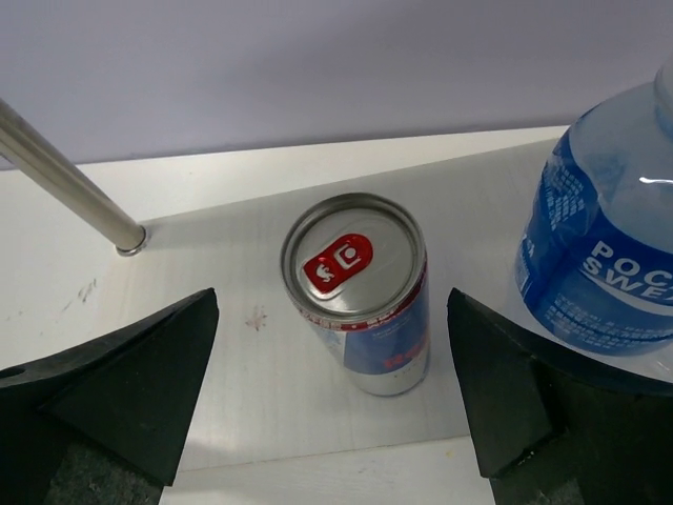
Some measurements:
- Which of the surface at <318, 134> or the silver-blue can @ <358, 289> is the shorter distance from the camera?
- the silver-blue can @ <358, 289>
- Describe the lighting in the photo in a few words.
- Fairly even indoor light
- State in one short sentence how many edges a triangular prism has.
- A triangular prism has nine edges.
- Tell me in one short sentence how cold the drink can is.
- I can't tell how cold the can is from a photo.
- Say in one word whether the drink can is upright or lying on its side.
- Upright
